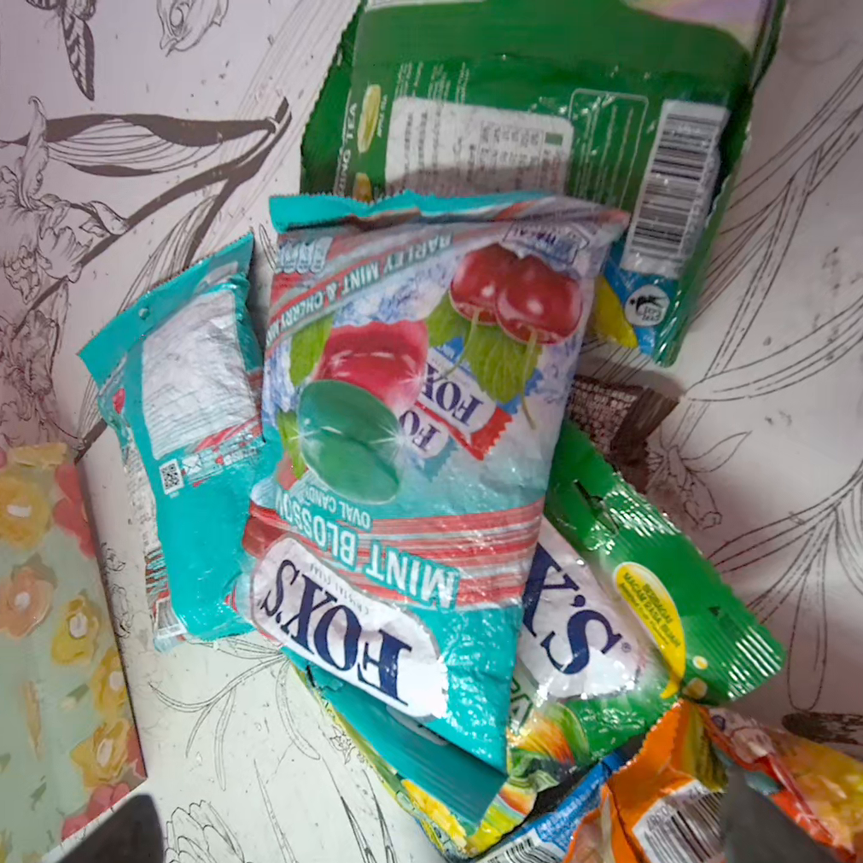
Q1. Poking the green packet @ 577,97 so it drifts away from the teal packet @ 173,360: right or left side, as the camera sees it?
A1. Left

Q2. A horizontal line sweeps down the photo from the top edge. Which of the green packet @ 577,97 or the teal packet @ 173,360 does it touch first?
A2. The green packet

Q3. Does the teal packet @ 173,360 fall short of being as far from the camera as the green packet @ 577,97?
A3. No

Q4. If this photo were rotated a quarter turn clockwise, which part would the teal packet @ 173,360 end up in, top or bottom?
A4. Top

